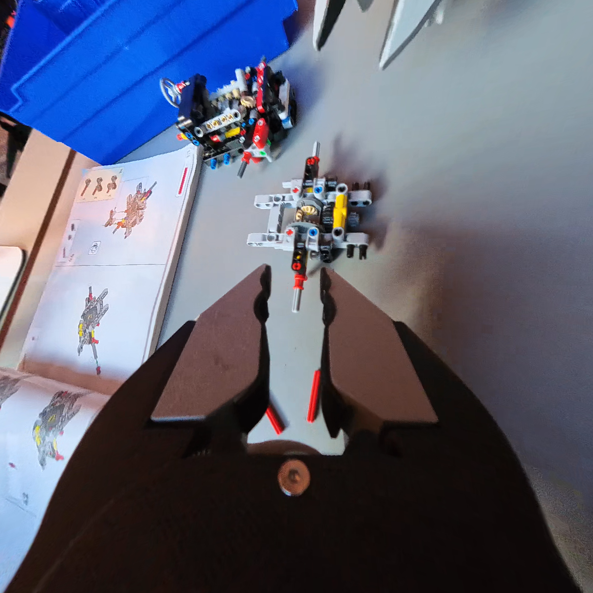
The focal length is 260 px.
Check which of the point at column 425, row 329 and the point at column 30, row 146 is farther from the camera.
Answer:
point at column 30, row 146
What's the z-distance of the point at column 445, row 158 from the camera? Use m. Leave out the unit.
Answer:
0.178
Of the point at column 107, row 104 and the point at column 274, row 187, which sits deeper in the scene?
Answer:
point at column 107, row 104
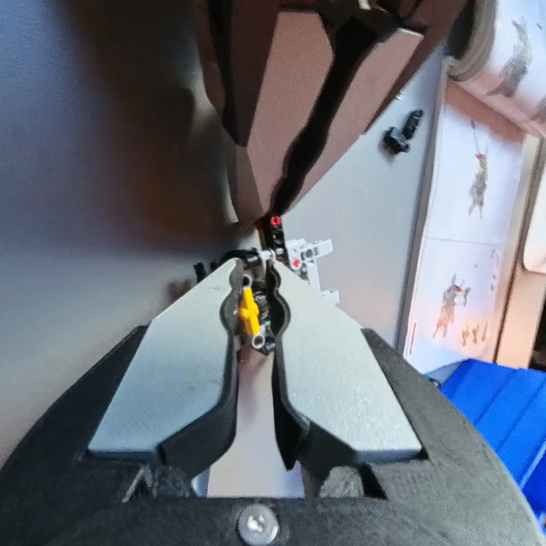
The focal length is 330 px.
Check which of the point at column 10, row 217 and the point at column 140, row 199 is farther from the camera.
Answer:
point at column 140, row 199
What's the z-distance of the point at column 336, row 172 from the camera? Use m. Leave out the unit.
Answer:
0.225
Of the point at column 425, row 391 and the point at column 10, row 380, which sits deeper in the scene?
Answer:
point at column 10, row 380
